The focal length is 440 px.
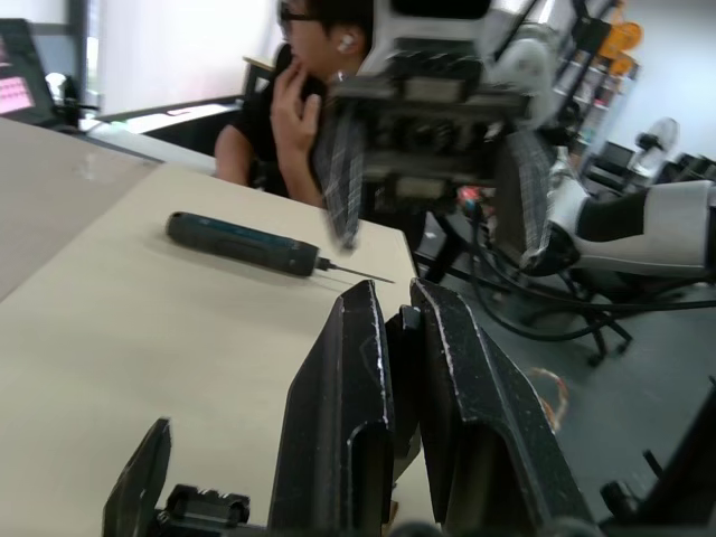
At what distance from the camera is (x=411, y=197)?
7.20 inches

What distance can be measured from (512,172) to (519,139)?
0.015m

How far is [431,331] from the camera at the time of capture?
0.245ft

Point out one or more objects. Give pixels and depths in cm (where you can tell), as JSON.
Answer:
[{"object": "person", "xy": [302, 101]}, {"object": "screwdriver", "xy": [241, 243], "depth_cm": 47.0}]

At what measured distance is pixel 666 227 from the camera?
0.282 meters

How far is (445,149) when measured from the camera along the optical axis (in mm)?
168

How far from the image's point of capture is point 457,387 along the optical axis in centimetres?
6.2

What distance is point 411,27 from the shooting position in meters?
0.173

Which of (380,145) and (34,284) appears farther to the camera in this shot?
(34,284)

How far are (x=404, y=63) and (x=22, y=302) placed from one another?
0.361m

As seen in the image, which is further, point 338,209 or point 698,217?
point 698,217

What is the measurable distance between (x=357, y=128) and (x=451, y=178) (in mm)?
43

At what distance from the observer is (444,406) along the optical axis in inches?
2.50

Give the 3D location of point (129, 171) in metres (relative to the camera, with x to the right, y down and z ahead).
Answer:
(-0.322, -0.136, 0.615)

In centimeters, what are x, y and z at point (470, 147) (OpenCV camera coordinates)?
(4.2, -4.6, 16.6)

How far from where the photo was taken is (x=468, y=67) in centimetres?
15.1

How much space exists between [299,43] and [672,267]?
73.9 centimetres

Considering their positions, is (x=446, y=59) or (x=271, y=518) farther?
(x=446, y=59)
